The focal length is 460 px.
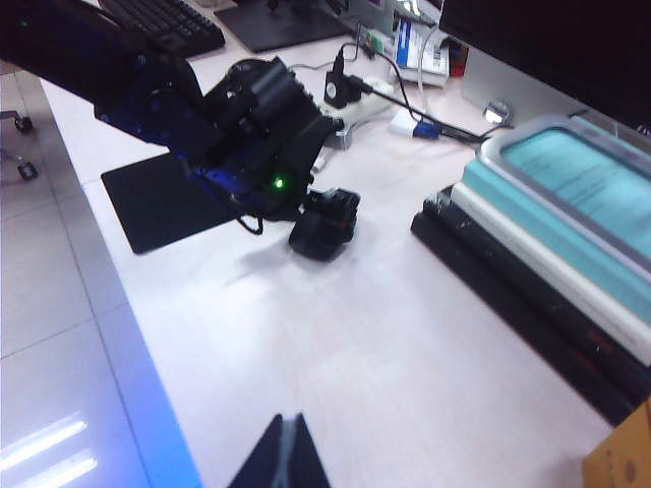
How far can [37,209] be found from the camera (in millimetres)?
1679

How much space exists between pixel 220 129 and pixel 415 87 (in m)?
0.523

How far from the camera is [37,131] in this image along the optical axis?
2020 millimetres

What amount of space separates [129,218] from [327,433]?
14.46 inches

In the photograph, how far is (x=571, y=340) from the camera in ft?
1.397

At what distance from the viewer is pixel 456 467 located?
384mm

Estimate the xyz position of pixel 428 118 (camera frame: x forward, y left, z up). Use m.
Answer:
(0.721, -0.151, 0.193)

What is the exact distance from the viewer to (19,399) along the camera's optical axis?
46.82 inches

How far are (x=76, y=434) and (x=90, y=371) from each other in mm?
168

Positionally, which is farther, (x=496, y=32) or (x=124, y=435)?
(x=124, y=435)

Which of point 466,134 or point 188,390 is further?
point 466,134

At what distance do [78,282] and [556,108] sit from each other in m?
1.396

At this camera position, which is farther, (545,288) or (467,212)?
(467,212)

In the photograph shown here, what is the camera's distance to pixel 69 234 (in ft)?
5.220

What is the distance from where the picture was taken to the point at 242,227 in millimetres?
576

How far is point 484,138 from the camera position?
69.0 centimetres

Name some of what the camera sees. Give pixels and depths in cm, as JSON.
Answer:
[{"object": "power strip", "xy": [365, 96], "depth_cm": 72.4}, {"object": "mouse", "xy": [312, 242], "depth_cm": 50.5}, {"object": "keyboard", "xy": [162, 26], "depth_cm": 89.7}]

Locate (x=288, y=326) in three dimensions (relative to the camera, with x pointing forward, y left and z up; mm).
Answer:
(477, 44, -87)
